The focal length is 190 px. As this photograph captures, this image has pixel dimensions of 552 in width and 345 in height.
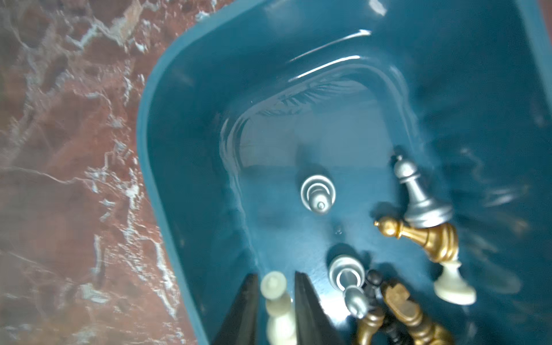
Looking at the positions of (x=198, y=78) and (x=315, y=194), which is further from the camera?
(x=315, y=194)

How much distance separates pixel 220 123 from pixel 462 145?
0.481ft

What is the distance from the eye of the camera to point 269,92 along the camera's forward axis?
13.8 centimetres

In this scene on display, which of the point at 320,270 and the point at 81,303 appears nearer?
the point at 320,270

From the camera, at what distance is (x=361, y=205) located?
13.8cm

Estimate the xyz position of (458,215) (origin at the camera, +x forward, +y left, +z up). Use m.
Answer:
(0.121, -0.116, -0.026)

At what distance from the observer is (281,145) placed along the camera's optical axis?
0.143 meters

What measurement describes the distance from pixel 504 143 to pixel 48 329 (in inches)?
15.46

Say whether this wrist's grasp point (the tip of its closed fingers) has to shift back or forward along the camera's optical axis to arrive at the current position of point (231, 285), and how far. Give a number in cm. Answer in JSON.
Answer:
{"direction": "forward", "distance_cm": 2.7}

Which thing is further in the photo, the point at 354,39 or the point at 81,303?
the point at 81,303

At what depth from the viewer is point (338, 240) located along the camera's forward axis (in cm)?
14.3

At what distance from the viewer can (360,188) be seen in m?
0.137

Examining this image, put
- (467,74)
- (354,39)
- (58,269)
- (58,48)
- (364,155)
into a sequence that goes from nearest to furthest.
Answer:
(467,74) → (354,39) → (364,155) → (58,48) → (58,269)

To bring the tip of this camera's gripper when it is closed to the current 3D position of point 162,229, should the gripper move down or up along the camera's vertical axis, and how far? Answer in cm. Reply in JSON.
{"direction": "up", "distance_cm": 2.4}

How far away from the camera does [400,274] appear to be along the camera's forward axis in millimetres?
137

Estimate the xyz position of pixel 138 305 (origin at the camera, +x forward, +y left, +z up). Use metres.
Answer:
(0.181, 0.128, -0.118)

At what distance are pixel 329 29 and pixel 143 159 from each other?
115 millimetres

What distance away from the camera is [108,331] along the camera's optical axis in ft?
0.620

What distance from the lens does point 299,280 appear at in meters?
0.086

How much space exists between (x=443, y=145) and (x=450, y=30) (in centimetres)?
5.8

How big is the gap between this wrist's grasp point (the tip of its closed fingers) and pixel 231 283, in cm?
4.3

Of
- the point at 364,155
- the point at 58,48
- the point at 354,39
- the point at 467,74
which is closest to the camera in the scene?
the point at 467,74

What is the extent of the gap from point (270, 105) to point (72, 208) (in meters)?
0.211

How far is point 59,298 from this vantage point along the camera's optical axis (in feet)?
0.642

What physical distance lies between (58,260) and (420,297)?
1.061 ft

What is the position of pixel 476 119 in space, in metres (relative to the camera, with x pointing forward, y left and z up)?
(0.092, -0.096, 0.023)

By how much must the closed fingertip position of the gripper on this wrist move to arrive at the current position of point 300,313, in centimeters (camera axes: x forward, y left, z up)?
(-2.0, -1.0, -0.2)
